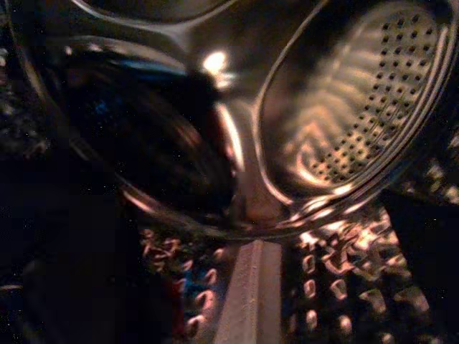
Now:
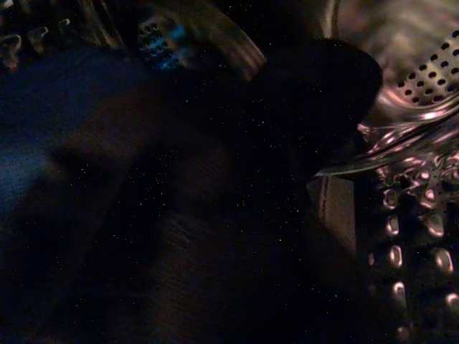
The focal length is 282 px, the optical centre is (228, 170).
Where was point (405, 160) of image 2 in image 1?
[321, 228]
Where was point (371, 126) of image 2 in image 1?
[294, 197]
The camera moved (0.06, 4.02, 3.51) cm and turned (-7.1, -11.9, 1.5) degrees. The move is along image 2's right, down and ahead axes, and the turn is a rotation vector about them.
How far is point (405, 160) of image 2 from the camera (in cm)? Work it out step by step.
In image 1: (321, 228)
Lens distortion: small
With the camera's turn undone = (321, 228) rotated by (7.1, 11.9, -1.5) degrees = (391, 193)
Disparity in y = 193 - 160 = 33 px
Pixels from centre = 193 - 170 = 23 px
Depth = (focal length × move down - pixels from centre × move ahead) / disparity = (282 × 4.02 - 23 × 3.51) / 33 = (1133.64 - 80.73) / 33 = 1052.91 / 33 = 31.9 cm
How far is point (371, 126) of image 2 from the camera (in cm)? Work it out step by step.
In image 1: (294, 197)
Lens distortion: small
With the camera's turn undone = (294, 197) rotated by (7.1, 11.9, -1.5) degrees = (360, 160)
Disparity in y = 160 - 126 = 34 px
Pixels from centre = 160 - 170 = -10 px
Depth = (focal length × move down - pixels from centre × move ahead) / disparity = (282 × 4.02 - (-10) × 3.51) / 34 = (1133.64 - (-35.1)) / 34 = 1168.74 / 34 = 34.4 cm
